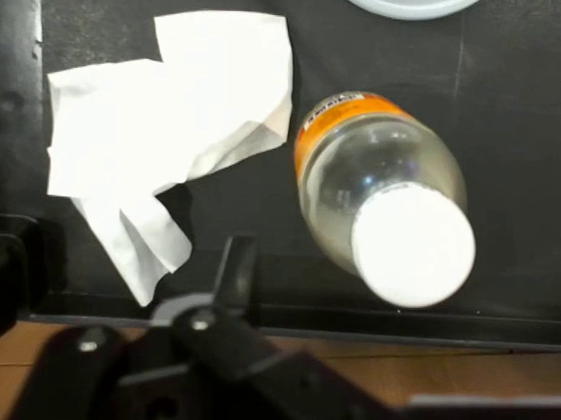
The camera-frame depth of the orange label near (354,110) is 25 cm.
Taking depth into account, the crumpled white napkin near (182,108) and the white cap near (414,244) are 16 cm apart.
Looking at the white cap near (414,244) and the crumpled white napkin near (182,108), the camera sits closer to the white cap.
